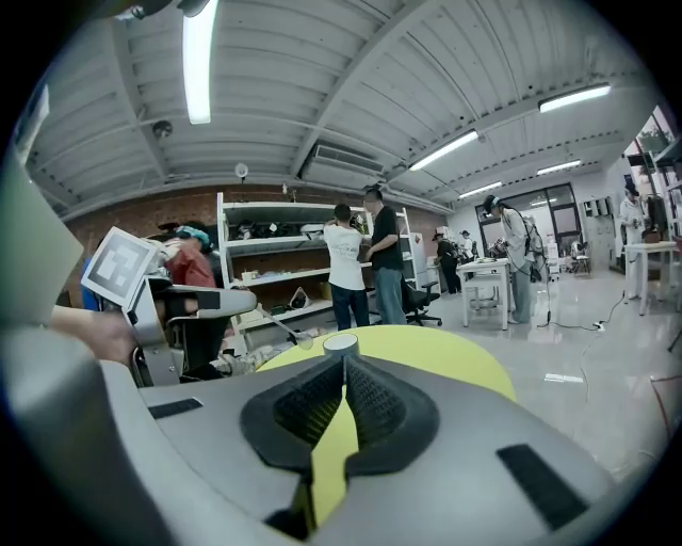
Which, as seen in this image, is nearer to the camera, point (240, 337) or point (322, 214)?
point (240, 337)

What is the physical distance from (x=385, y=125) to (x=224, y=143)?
291.8 cm

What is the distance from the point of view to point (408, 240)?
3.887 m

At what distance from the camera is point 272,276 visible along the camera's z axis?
7.136 ft

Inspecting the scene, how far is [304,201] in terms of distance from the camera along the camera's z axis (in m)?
3.333

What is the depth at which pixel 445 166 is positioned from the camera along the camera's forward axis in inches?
151.32

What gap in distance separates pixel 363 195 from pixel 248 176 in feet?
9.552

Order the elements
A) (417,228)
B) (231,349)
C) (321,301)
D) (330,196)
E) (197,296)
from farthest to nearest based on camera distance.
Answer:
1. (417,228)
2. (330,196)
3. (321,301)
4. (231,349)
5. (197,296)

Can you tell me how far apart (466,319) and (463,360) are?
2613 mm

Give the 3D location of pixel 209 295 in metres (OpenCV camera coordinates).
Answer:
(-0.181, 0.030, 0.181)

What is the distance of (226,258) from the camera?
1.918 metres

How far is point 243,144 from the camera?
7.108ft

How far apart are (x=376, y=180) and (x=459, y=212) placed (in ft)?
19.063

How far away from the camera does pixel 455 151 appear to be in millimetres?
3112

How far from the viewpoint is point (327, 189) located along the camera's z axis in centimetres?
356.9

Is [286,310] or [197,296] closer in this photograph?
[197,296]

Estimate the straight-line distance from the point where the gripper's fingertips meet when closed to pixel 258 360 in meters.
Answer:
2.170

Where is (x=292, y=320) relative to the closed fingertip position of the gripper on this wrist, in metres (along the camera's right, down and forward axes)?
(-0.979, 0.860, 2.899)

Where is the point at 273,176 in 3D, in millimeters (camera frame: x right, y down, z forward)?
(-1410, -1961, 2833)

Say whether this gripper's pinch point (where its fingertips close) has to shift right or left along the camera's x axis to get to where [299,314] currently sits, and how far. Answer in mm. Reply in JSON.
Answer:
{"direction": "left", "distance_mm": 635}

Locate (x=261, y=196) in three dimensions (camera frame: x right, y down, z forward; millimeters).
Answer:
(-1620, -1527, 2840)

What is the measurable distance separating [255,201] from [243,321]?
225.4 cm

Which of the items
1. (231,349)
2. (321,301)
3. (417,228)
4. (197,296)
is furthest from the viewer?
(417,228)

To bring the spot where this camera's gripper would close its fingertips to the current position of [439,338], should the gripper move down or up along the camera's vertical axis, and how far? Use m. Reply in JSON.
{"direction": "down", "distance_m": 0.204}

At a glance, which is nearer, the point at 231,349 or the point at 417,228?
the point at 231,349

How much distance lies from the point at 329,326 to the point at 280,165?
11.934 ft

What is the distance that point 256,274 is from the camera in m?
2.147
